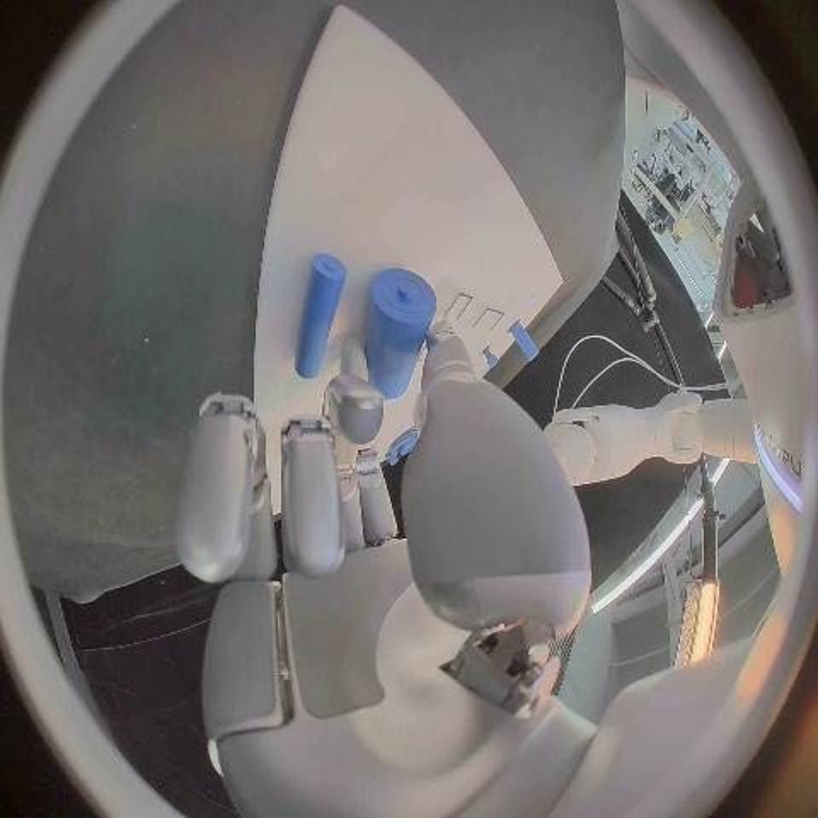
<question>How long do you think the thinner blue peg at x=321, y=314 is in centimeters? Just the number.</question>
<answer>5.0</answer>
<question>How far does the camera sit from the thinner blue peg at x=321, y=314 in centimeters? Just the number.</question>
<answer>8.6</answer>
